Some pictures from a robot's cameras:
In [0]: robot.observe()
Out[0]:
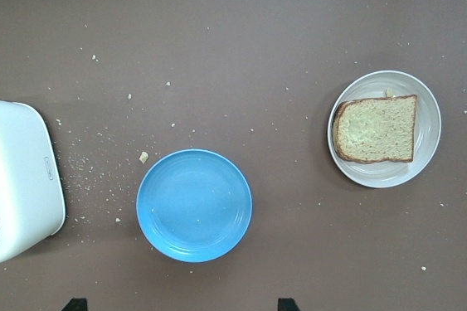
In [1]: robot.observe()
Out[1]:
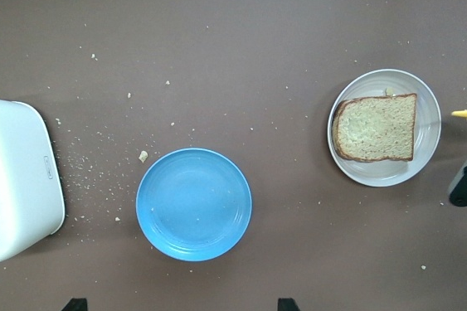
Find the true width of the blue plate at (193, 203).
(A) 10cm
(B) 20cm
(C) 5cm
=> B
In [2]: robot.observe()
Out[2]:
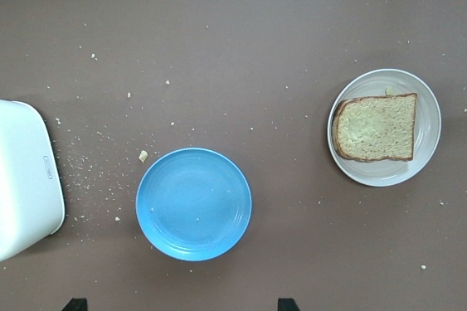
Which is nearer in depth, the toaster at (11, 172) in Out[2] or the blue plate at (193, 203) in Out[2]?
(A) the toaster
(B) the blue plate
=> A
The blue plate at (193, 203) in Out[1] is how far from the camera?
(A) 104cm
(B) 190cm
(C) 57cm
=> C
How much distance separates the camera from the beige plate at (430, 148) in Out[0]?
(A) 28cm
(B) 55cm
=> B
